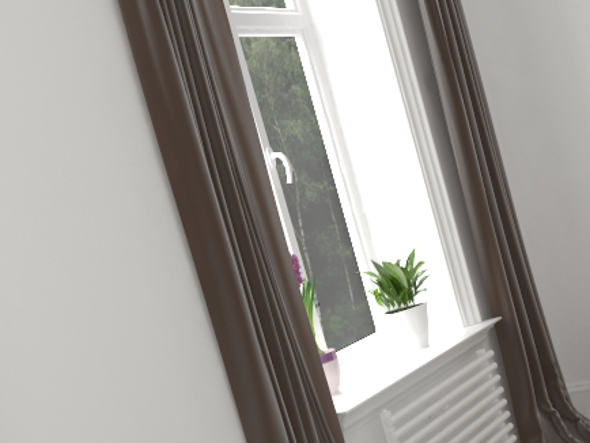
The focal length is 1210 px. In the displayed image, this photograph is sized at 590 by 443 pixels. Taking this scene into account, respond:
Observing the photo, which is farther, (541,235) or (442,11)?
(541,235)

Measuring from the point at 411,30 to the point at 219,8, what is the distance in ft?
4.81

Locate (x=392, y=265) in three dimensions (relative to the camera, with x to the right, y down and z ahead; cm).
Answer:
(35, 16, 435)

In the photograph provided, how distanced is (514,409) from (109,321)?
86.8 inches

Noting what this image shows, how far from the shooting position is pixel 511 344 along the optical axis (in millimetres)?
4603

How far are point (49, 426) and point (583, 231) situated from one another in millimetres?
3096

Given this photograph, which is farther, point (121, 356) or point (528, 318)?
point (528, 318)

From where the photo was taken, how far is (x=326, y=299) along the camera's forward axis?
14.5 feet

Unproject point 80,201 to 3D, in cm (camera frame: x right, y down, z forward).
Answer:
(-49, -4, 288)

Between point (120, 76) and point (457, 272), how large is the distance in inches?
74.6

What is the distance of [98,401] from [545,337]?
8.09 feet

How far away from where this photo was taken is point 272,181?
422 centimetres

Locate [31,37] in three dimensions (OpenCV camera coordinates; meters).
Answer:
(-0.59, -0.41, 2.89)

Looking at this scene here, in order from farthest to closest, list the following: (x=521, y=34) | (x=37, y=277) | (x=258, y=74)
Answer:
(x=521, y=34) → (x=258, y=74) → (x=37, y=277)

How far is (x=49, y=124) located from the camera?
2862 mm

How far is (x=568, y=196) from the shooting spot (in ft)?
16.9

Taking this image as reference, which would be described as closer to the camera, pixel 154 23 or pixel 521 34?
pixel 154 23

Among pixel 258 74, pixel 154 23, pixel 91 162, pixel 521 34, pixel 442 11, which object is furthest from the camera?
pixel 521 34

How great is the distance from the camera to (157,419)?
2917mm

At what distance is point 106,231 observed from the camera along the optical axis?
2.93 metres

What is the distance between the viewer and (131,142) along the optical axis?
309cm

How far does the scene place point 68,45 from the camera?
299cm

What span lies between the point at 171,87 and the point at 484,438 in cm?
199
